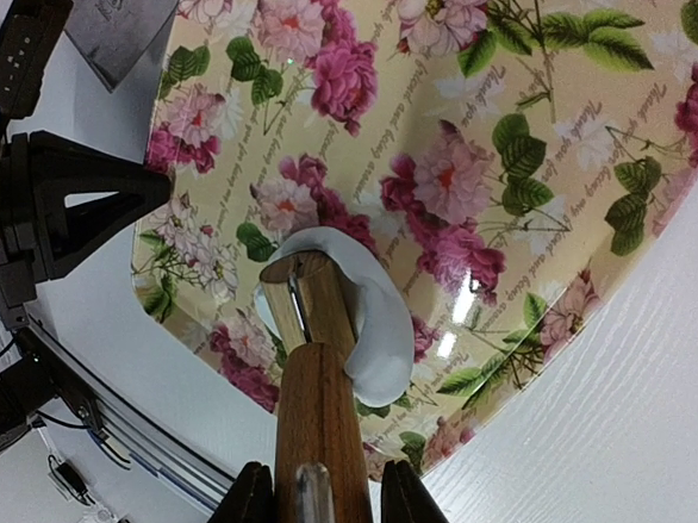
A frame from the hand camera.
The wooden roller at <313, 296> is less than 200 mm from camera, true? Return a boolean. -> True
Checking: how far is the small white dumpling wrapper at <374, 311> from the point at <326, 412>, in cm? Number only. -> 5.1
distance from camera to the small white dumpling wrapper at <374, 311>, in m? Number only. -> 0.151
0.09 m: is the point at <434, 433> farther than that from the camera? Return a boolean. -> True
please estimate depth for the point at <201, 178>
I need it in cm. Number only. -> 18.6
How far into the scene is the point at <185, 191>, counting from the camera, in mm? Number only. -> 194
